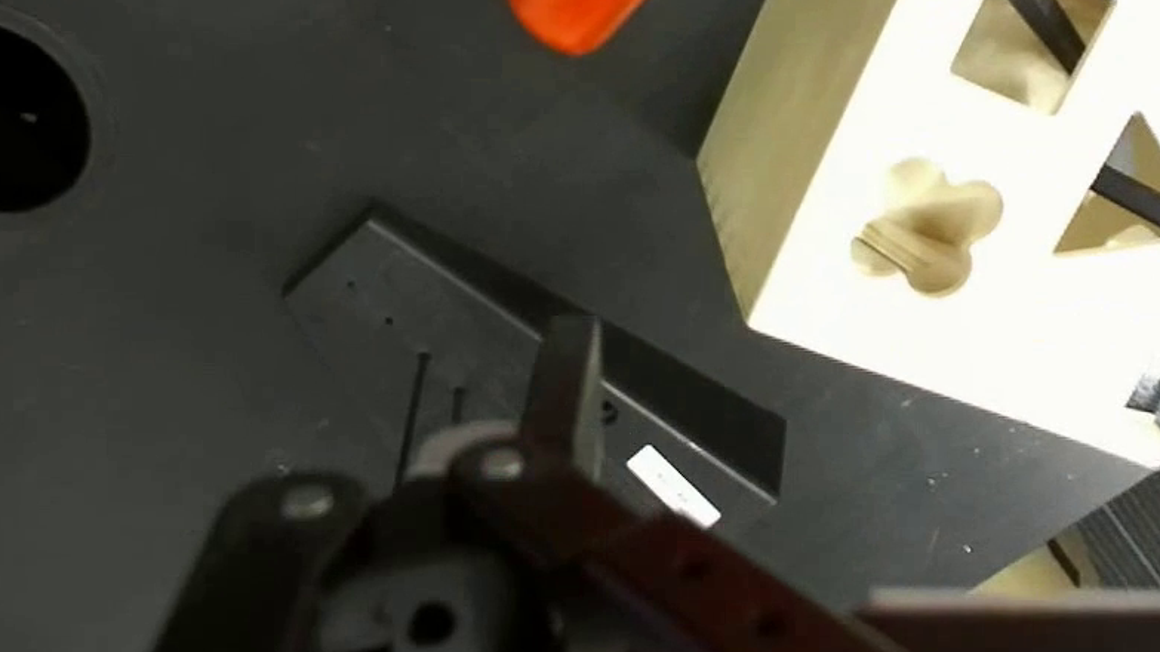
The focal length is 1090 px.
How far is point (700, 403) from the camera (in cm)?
45.1
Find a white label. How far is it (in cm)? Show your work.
Position in the image: (648, 464)
Edge pixels: (636, 453), (711, 525)
Size in the image = sqrt((711 - 636)^2 + (525 - 453)^2) = 104 px
Real size: about 4.3 cm
Depth = focal length * real size / size in the image = 1090 * 4.3 / 104 = 45.1 cm
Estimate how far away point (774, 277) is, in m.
0.29
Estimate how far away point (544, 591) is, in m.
0.10
